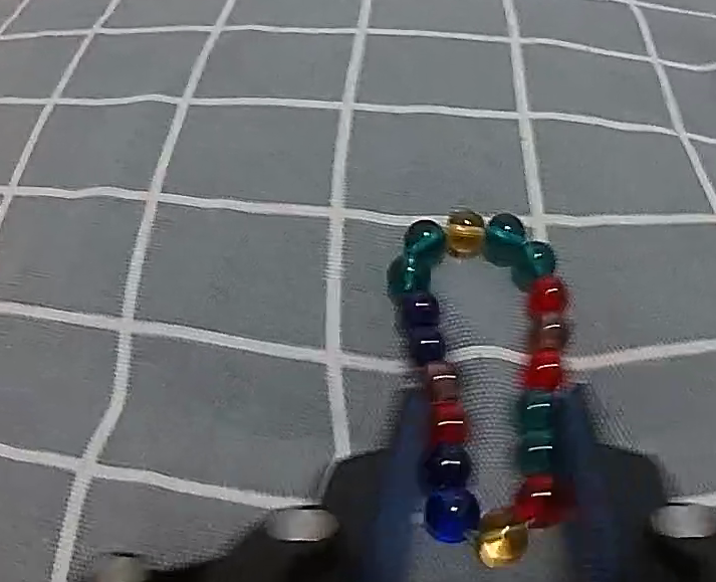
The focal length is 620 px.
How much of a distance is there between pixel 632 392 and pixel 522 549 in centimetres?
4.1

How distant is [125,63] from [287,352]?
12.2 centimetres

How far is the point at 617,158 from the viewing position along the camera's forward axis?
0.154 meters

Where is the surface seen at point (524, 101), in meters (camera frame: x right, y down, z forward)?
(0.047, -0.055, 0.167)

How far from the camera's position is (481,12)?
194 millimetres

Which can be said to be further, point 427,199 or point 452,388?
point 427,199

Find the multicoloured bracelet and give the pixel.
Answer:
[481,380]

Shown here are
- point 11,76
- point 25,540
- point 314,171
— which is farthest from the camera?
point 11,76

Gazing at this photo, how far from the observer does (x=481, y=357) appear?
0.408ft

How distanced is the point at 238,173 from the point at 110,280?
4.3 centimetres

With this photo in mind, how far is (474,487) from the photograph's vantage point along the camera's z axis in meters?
0.107

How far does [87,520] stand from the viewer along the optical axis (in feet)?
0.350

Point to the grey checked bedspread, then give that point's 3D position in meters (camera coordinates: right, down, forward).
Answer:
(697, 88), at (0.109, -0.067, 0.172)

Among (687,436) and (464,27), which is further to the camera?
(464,27)

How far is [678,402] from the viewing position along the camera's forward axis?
11.2 centimetres

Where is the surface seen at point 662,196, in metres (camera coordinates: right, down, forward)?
(0.078, -0.025, 0.145)

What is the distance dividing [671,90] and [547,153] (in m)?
0.058

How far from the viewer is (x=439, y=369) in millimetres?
121

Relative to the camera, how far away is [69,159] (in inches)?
6.42
